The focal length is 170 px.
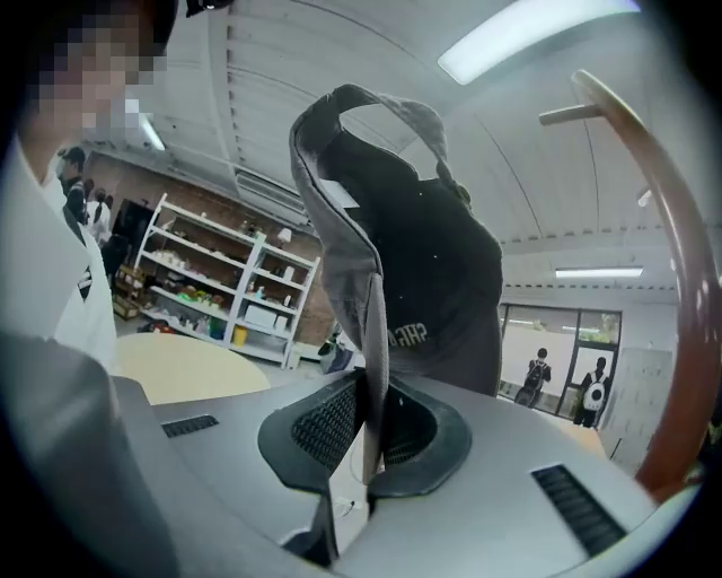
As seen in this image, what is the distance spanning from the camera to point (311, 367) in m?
2.983

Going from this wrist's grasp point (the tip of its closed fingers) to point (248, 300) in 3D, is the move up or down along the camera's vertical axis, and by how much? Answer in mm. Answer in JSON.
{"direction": "down", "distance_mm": 150}

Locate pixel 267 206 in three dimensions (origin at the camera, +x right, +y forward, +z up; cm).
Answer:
(-195.0, 281.2, 161.1)

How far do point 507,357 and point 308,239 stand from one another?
4.988 m

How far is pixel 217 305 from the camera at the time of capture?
97.84 inches

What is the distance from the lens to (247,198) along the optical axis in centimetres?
269.6

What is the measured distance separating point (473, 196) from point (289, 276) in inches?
115.89

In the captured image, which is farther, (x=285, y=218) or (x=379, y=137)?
(x=285, y=218)

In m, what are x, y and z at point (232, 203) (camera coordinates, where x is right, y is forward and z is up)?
(-2.775, 2.710, 1.749)

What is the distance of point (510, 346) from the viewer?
3.040 metres

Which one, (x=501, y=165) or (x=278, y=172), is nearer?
(x=501, y=165)

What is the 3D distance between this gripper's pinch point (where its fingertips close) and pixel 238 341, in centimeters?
331.3

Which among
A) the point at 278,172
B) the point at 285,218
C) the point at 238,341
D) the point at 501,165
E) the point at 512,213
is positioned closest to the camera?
the point at 501,165

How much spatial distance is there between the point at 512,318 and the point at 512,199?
3109 millimetres

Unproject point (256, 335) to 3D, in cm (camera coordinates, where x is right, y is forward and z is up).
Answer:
(-215.5, 286.2, -89.2)

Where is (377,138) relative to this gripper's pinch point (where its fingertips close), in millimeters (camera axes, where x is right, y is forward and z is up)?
(81, 1099, 1383)

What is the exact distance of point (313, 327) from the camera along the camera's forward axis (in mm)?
3424

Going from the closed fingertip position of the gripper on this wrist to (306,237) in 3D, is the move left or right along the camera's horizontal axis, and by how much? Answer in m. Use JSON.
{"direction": "left", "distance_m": 1.264}

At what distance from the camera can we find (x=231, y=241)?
269.8 cm

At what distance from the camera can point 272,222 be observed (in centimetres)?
311.2

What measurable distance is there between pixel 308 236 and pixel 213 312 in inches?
89.44

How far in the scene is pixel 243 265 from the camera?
2381 millimetres

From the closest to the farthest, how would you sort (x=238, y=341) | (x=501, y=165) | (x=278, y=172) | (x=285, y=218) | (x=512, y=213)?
(x=501, y=165), (x=512, y=213), (x=278, y=172), (x=238, y=341), (x=285, y=218)

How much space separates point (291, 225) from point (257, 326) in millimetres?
2064

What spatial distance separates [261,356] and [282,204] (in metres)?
2.616

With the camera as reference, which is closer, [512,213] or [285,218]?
[512,213]

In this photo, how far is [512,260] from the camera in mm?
2216
